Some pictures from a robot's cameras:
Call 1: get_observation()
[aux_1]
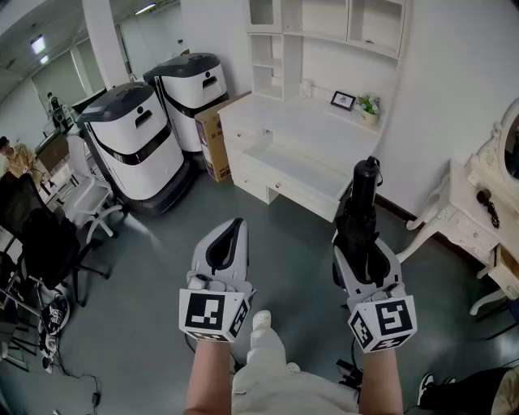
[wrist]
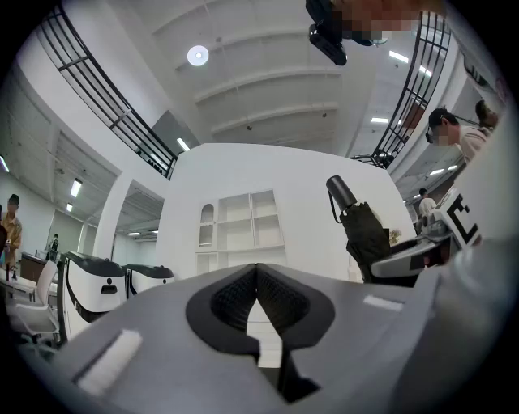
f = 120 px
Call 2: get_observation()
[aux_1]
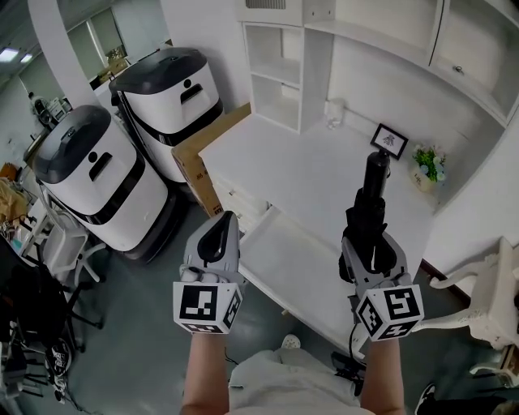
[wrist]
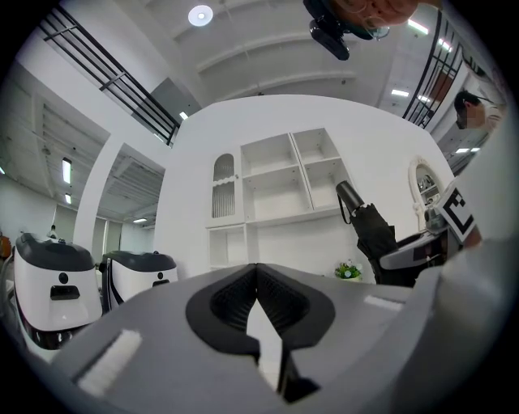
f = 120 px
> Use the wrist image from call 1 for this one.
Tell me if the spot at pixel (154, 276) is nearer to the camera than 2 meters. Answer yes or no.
Yes.
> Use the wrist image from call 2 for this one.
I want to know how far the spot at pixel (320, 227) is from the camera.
0.82 meters.
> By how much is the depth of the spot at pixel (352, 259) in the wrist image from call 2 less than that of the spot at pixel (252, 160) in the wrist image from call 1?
1.34 meters.
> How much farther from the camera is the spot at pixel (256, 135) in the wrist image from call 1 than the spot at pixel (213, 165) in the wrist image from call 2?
3.95 meters.
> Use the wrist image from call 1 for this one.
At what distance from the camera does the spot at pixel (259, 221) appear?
1.38 meters.
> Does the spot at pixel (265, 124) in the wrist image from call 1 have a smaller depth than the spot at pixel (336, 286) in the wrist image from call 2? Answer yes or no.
No.
